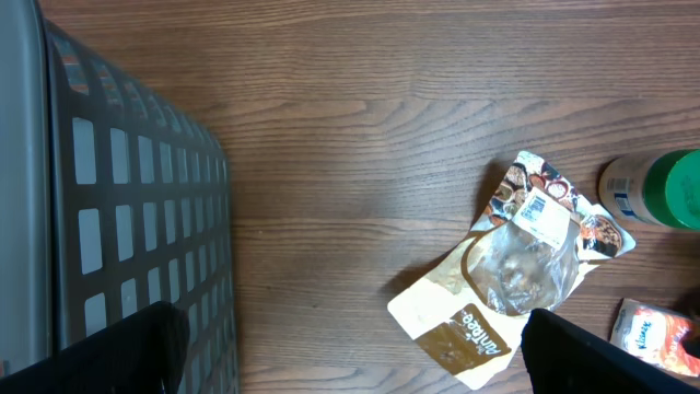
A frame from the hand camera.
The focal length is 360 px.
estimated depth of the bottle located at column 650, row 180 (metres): 0.292
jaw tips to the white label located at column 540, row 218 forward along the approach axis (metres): 0.208
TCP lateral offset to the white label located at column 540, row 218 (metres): right by 0.171
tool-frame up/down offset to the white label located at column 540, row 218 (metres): down by 0.084
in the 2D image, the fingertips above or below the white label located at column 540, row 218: below
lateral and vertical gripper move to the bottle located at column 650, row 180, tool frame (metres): right by 0.249, down by 0.043
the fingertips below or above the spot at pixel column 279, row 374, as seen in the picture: above
